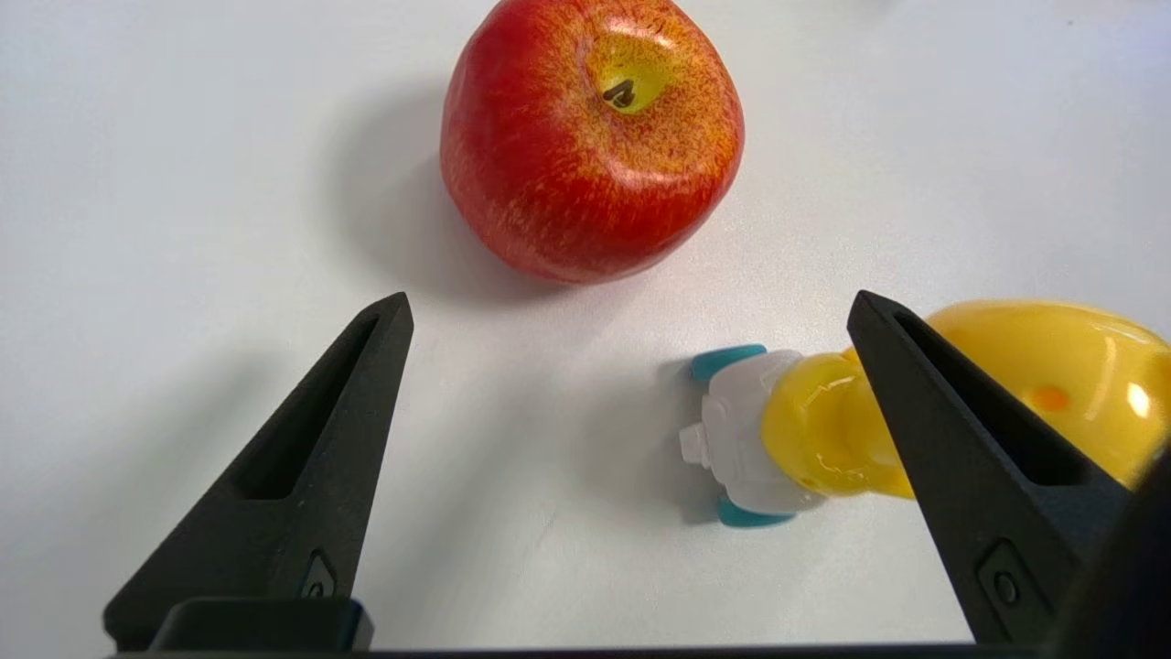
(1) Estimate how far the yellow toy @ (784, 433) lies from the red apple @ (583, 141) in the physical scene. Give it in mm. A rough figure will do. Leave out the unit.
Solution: 94
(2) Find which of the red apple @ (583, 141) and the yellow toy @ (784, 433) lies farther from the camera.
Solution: yellow toy
